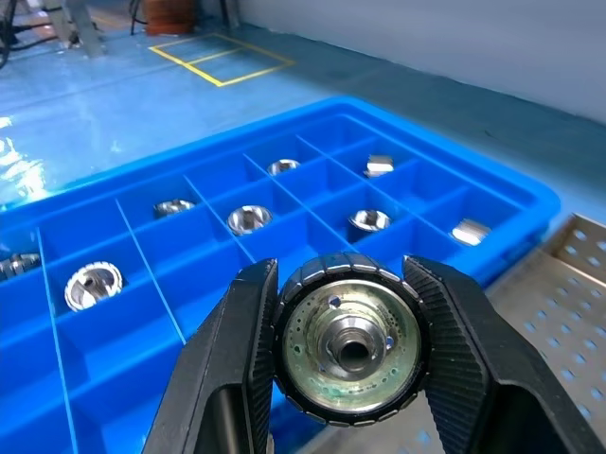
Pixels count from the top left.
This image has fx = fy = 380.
In this picture, how far from the camera is the polished metal roller at 348,345? Tell me briefly.
Looks like 0.076 m.
Between the spot at 507,218 and the spot at 140,197, what's closest to the camera? Answer in a sentence.
Pretty sure it's the spot at 507,218.
Camera-to-spot at 376,155 range? Answer in a sentence.
Its depth is about 0.340 m.
